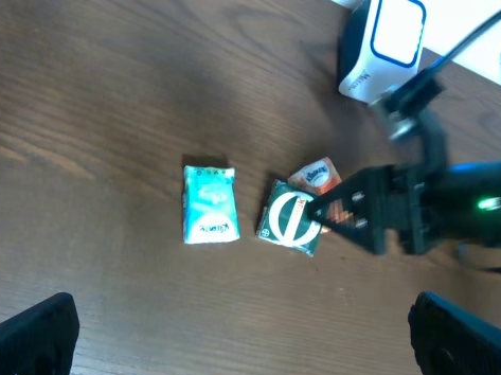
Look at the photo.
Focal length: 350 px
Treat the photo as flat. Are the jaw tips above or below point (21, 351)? The jaw tips appear above point (21, 351) in the photo.
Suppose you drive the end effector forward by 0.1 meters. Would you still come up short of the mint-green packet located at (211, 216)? Yes
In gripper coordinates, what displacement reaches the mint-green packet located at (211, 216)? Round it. It's 0.03 meters left, 0.10 meters down and 0.22 meters forward in the gripper's frame.
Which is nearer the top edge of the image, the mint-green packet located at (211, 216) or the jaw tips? The mint-green packet located at (211, 216) is closer to the top edge than the jaw tips.
